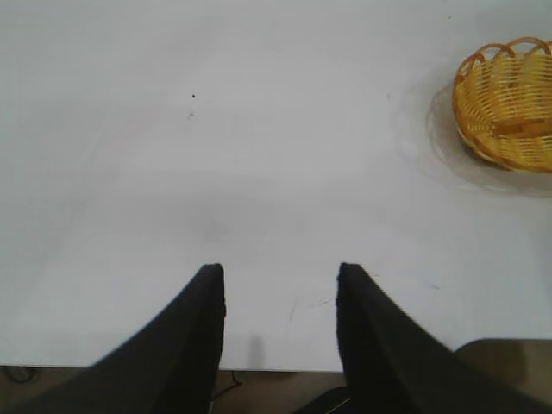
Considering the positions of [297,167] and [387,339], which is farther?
[297,167]

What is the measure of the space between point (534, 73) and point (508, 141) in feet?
0.188

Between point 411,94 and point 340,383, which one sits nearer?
point 340,383

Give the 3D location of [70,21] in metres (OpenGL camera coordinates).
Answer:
(-0.211, 0.174, -0.449)

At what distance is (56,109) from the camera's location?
1.335ft

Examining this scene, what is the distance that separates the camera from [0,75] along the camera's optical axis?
421 millimetres

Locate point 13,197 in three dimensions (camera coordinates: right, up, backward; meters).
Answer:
(-0.221, -0.001, -0.371)

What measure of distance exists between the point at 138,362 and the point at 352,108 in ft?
1.193

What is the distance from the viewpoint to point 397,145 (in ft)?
1.290

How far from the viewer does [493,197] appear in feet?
1.207

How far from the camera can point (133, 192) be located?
1.228 feet

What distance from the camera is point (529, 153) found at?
355 mm

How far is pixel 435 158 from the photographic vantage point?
0.386 meters

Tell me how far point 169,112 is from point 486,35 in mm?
319

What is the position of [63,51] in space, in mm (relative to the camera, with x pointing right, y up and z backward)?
(-210, 139, -434)

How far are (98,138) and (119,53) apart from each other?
0.096 metres

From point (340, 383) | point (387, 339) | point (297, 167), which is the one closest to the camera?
point (387, 339)

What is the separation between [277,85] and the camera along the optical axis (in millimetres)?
421

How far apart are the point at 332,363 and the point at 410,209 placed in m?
0.137

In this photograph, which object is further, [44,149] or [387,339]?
[44,149]

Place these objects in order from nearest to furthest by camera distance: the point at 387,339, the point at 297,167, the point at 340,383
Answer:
the point at 387,339
the point at 340,383
the point at 297,167

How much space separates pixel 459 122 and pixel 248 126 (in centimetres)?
17.6

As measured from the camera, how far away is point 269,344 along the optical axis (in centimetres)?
32.4
